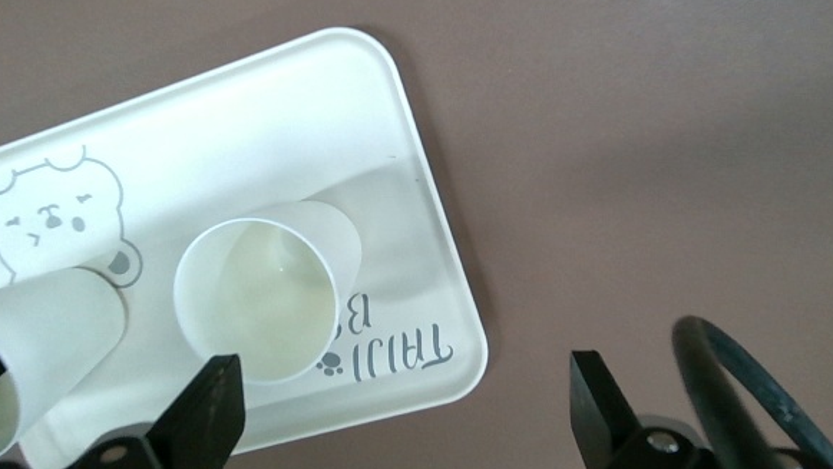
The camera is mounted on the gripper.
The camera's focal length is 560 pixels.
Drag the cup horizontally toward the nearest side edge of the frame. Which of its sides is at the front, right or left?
Left.
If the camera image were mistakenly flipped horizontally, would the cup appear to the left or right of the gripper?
Right.
